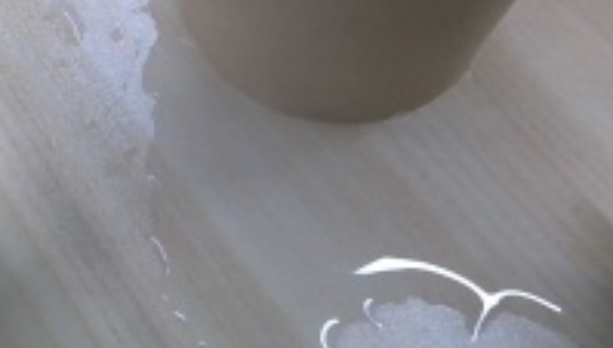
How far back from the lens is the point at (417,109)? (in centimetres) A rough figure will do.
About 11 centimeters from the camera.
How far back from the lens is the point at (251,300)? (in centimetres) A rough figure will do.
About 10 centimeters from the camera.
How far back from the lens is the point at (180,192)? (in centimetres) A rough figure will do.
About 10 centimeters from the camera.
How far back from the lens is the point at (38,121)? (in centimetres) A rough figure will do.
About 11 centimeters from the camera.
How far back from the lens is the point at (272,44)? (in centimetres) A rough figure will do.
About 9 centimeters from the camera.
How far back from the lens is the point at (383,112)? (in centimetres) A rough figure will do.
About 11 centimeters from the camera.
